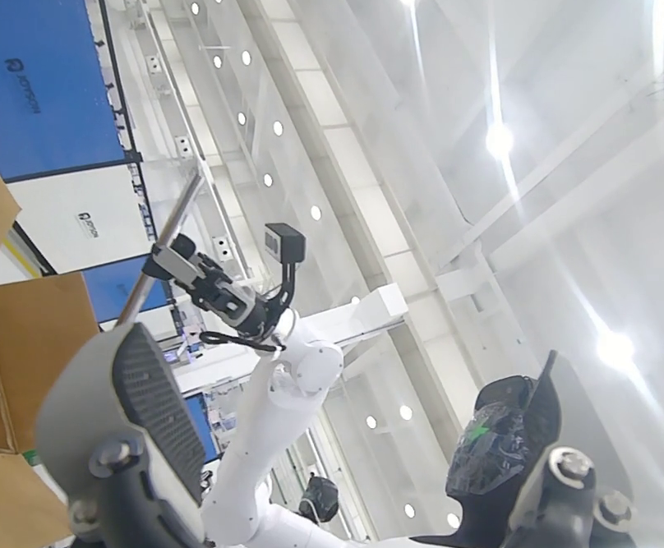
**Question:** Quick one: depth of point x=64, y=352? Tell me briefly.
**Answer:** Point x=64, y=352 is at a depth of 0.53 m.

**Question:** Depth reading at point x=116, y=212? Tell me briefly.
**Answer:** The distance between the lens and point x=116, y=212 is 3.54 m.

**Question:** Figure out the depth difference between point x=125, y=165 and the closer point x=170, y=273
Tell me briefly.
**Answer:** From the camera, point x=125, y=165 is more distant than point x=170, y=273 by 2.70 m.

**Question:** Work out how far point x=118, y=198 is from the camera's viewpoint. Tell me briefly.
**Answer:** The distance from the camera to point x=118, y=198 is 3.42 m.

**Question:** Estimate depth: point x=54, y=16. Tell me briefly.
**Answer:** From the viewpoint of this photo, point x=54, y=16 is 2.15 m away.

**Question:** Point x=64, y=352 is how far from point x=116, y=212? Tell me briefly.
**Answer:** From point x=116, y=212 to point x=64, y=352 it is 3.42 m.

**Question:** Could you estimate how far point x=303, y=403 is from the camera? Tell me briefly.
**Answer:** Point x=303, y=403 lies at roughly 0.56 m from the camera.

**Question:** What distance separates point x=54, y=16 from point x=170, y=273? Tell me briefly.
**Answer:** The real-world distance between point x=54, y=16 and point x=170, y=273 is approximately 2.48 m.

